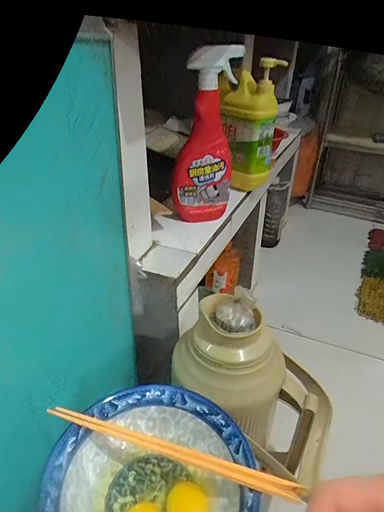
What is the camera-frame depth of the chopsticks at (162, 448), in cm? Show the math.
Opposite edges: (46, 410), (305, 496)
Actual size across the view ≈ 24.5 cm
Size in the image = sqrt((305 - 46)^2 + (496 - 410)^2) = 273 px
Focal length ≈ 360 px
Distance from the camera = focal length * actual size / size in the image = 360 * 24.5 / 273 = 32.3 cm
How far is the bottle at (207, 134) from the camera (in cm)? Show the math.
Opposite edges: (216, 45), (196, 222)
Actual size across the view ≈ 28.4 cm
Size in the image = sqrt((216 - 196)^2 + (222 - 45)^2) = 178 px
Distance from the camera = focal length * actual size / size in the image = 360 * 28.4 / 178 = 57.4 cm
